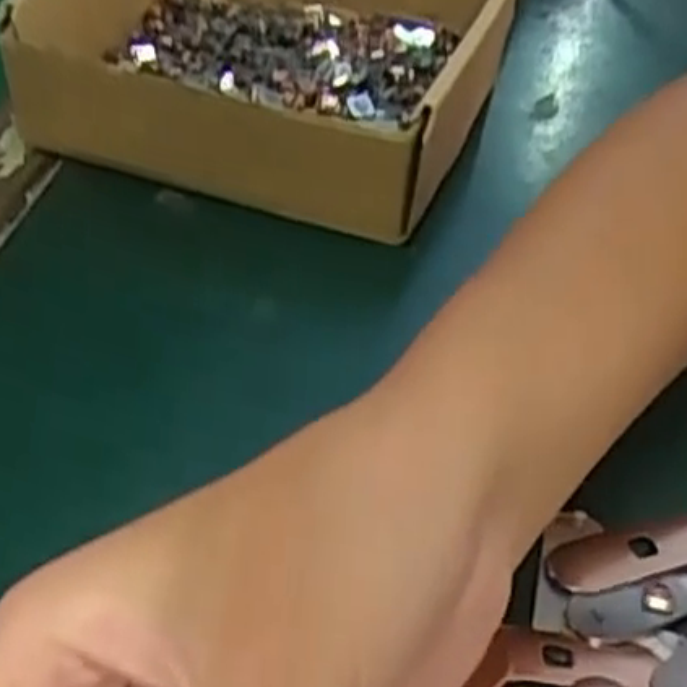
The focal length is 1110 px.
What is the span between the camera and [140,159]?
421 mm

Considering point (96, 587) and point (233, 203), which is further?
point (233, 203)

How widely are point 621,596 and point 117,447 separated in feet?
0.505

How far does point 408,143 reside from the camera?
38.2 cm

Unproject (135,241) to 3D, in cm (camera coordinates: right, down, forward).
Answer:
(-7.7, -3.8, 41.7)

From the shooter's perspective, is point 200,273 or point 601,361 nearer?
point 601,361

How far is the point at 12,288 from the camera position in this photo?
0.392 metres

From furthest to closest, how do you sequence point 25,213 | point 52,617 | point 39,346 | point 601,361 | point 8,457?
point 25,213, point 39,346, point 8,457, point 601,361, point 52,617

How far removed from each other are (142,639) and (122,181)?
0.288m

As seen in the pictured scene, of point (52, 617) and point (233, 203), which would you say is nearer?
point (52, 617)

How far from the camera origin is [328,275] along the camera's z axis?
411 mm

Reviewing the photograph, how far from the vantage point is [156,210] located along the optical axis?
42.7 cm

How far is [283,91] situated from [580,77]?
0.143 metres

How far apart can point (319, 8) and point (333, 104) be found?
0.230ft

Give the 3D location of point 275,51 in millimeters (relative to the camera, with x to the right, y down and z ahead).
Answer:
(-29, -125, 490)

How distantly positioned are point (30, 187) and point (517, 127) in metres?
0.205

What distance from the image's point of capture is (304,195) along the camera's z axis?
0.405 meters

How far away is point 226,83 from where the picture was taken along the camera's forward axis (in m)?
0.477

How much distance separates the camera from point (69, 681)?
178 mm

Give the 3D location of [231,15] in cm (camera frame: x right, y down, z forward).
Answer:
(-5.0, -14.4, 50.4)

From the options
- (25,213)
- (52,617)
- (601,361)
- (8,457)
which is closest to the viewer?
(52,617)

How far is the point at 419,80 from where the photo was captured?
1.535ft

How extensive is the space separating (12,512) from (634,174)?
0.677ft
